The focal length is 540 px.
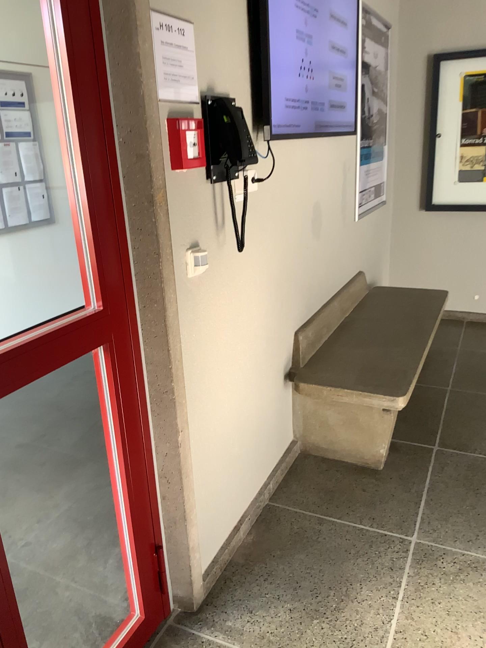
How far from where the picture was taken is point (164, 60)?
4.67ft

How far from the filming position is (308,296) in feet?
9.11

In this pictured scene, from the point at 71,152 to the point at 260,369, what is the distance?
126cm

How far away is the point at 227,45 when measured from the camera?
1.74m

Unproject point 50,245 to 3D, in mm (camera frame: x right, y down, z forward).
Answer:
(-1694, -671, 4742)

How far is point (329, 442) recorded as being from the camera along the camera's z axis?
262 centimetres

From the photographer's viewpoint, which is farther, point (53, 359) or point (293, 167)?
point (293, 167)

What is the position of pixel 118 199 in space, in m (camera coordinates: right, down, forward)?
(-0.32, -0.31, 1.39)

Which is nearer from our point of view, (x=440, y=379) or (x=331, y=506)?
(x=331, y=506)

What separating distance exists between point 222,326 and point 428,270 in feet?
9.85

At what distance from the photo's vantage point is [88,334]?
1.33m

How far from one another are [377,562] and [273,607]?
435 mm

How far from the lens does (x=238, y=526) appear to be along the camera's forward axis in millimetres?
2166

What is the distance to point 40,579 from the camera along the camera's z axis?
1.98 m

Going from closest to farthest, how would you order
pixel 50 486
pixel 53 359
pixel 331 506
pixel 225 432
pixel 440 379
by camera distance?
pixel 53 359
pixel 225 432
pixel 331 506
pixel 50 486
pixel 440 379

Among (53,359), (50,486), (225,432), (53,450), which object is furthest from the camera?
(53,450)

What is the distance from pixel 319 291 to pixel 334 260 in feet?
0.99

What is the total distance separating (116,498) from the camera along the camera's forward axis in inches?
61.0

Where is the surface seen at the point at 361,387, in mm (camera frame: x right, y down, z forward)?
(509, 281, 2336)

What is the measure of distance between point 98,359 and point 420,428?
1.99m

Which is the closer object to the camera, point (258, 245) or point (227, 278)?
point (227, 278)

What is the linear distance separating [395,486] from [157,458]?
1.26 m

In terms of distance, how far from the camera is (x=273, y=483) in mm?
2439
